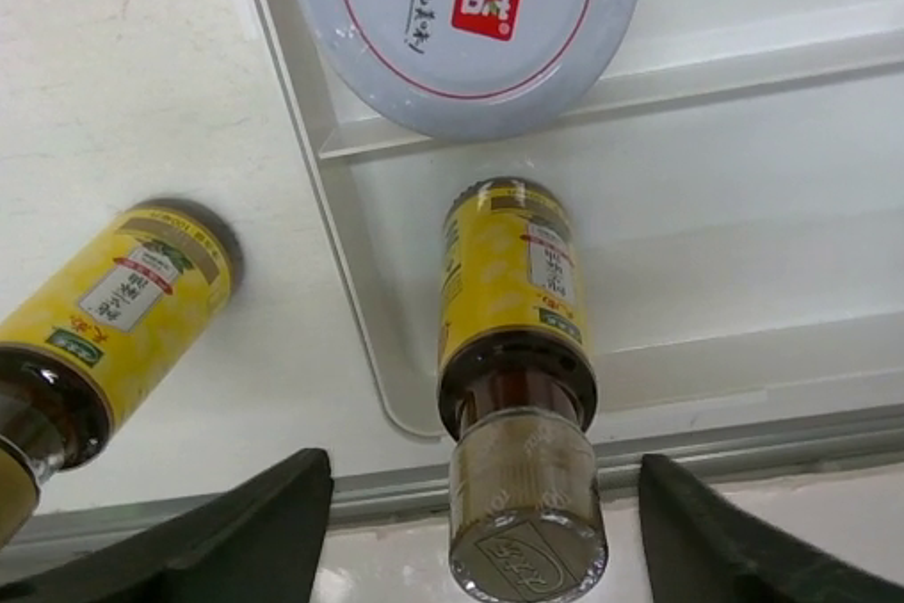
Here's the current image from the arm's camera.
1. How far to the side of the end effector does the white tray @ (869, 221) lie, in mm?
134 mm to the right
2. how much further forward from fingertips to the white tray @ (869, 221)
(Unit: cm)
12.3 cm
